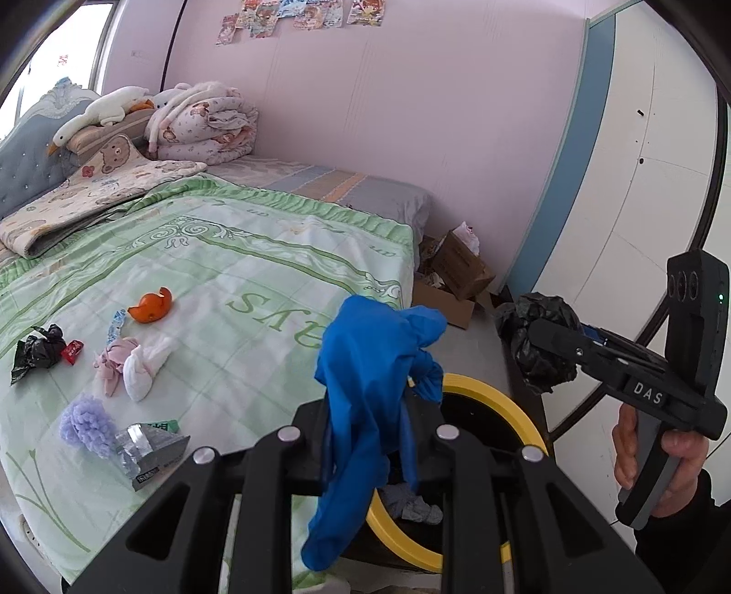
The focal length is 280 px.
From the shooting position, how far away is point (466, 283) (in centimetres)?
137.5

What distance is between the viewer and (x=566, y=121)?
3.312 feet

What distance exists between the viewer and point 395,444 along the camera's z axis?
0.325ft

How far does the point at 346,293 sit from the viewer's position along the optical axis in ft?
1.606

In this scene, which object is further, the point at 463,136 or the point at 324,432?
the point at 463,136

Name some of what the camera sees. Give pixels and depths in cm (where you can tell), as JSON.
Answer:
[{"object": "red wrapper", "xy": [71, 351]}, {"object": "limp blue glove", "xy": [370, 374], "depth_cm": 10.0}, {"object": "orange peel", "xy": [150, 309], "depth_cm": 31.1}, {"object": "purple fluffy ball", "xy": [87, 425]}, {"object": "yellow-rimmed black bin", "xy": [493, 398], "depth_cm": 37.6}, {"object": "silver packet", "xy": [145, 449], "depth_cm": 15.3}]

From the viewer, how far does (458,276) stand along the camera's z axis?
1.401m

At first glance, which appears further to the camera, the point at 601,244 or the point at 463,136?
the point at 463,136

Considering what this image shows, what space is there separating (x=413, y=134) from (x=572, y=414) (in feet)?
5.010

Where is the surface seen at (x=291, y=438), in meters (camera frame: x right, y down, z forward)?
(-0.022, 0.037, 0.075)

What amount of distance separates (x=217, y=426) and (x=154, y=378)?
4.00 inches

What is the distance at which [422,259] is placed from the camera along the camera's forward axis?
57.88 inches

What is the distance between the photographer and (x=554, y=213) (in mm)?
1130

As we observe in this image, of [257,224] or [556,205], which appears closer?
[257,224]

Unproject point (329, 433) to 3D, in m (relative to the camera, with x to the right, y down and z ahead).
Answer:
(-0.012, 0.039, 0.084)

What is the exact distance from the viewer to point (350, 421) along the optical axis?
9.0 cm

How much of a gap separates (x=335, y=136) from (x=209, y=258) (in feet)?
4.436

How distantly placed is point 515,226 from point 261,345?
1599 millimetres
